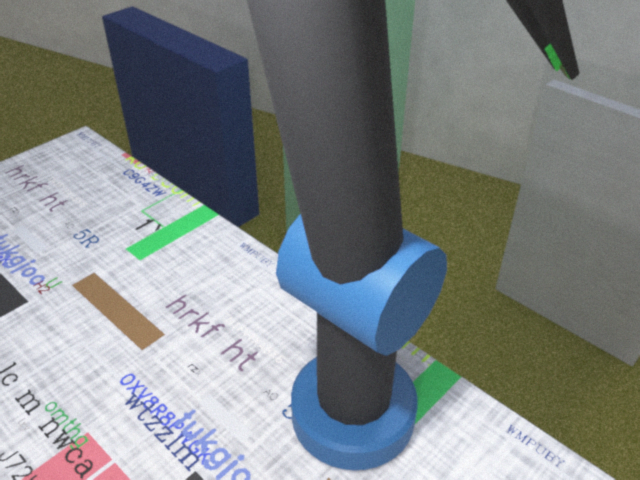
Tell me which of pixel column 595, row 146 and pixel column 386, row 33 is more distant from the lens. pixel column 595, row 146
Tell me which of pixel column 0, row 10 and pixel column 121, row 117 is more distant from the lens. pixel column 0, row 10
Tell me which of pixel column 380, row 417 and pixel column 518, row 411 is more distant from the lens. pixel column 518, row 411
